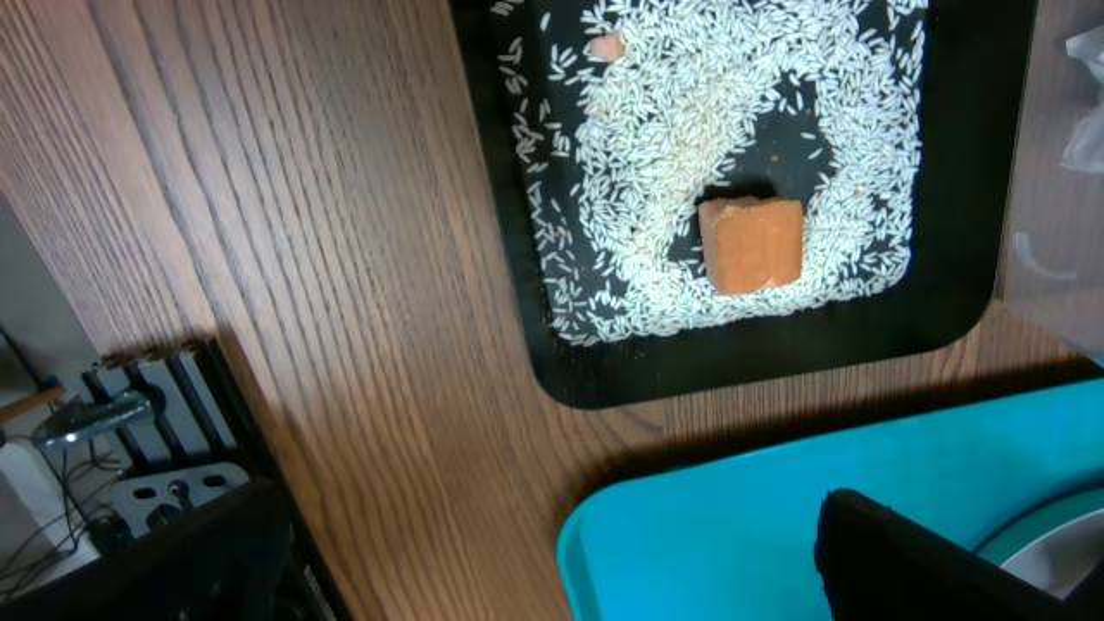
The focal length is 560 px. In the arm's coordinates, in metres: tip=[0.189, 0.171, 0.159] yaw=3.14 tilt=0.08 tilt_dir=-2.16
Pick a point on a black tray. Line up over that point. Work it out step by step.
Black tray: pixel (903, 321)
Spot straight below the gripper: (537, 246)
Gap right in the picture ≈ 0.172 m
Gap up in the picture ≈ -0.036 m
Picture right, in the arm's axes = (cos(yaw), sin(yaw)) = (cos(3.14), sin(3.14)) = (-1.000, 0.002)
Picture up, in the arm's axes = (-sin(yaw), cos(yaw)) = (-0.002, -1.000)
Move = gap right · picture right + gap up · picture up = 0.172 · (-1.000, 0.002) + (-0.036) · (-0.002, -1.000) = (-0.172, 0.036) m
New position = tip + move = (0.189, 0.171) + (-0.172, 0.036) = (0.017, 0.207) m
Distance to move = √((-0.172)² + 0.036²) = 0.176 m
Lined up already (within 0.02 m)? 0.176 ≥ 0.02, so no
